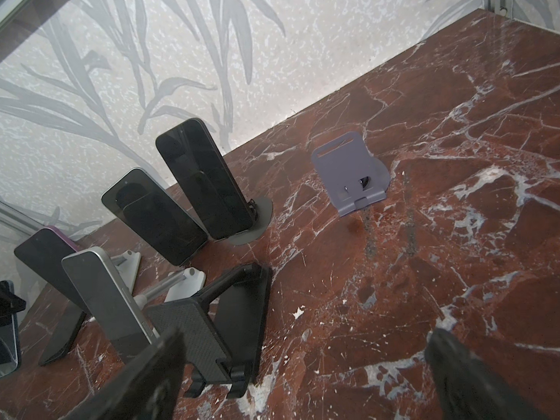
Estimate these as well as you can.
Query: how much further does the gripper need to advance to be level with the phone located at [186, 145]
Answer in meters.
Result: 0.242
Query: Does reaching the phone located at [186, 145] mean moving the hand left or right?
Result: left
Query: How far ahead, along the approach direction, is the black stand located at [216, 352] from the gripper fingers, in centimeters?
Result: 8.3
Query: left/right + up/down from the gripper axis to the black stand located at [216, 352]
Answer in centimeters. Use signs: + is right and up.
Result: [-7.3, -13.2]
